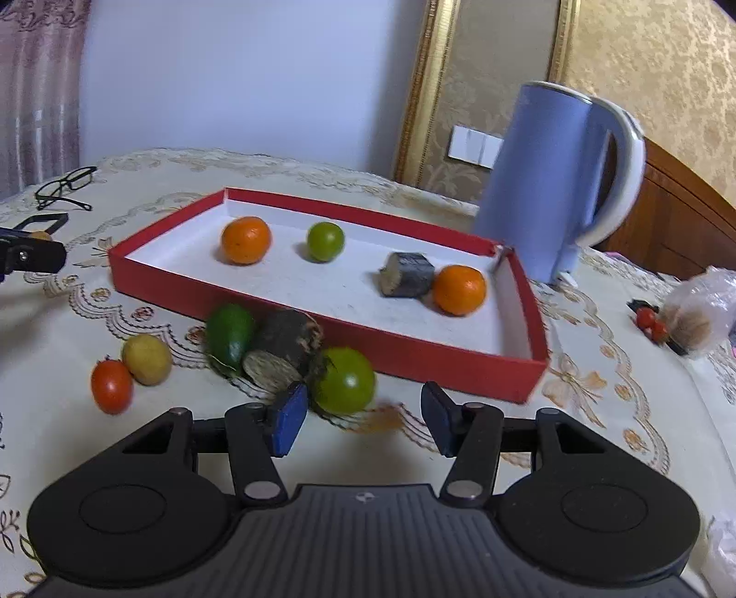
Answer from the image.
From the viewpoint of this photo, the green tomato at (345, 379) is 0.16 metres away.
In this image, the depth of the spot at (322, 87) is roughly 0.83 metres.
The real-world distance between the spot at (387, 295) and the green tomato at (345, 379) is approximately 0.13 metres.
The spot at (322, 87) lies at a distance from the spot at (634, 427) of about 1.01 metres.
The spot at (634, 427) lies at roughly 0.19 metres from the camera.
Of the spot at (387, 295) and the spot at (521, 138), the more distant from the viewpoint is the spot at (521, 138).
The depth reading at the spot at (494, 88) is 0.72 metres.
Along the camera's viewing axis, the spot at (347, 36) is 0.74 metres out.
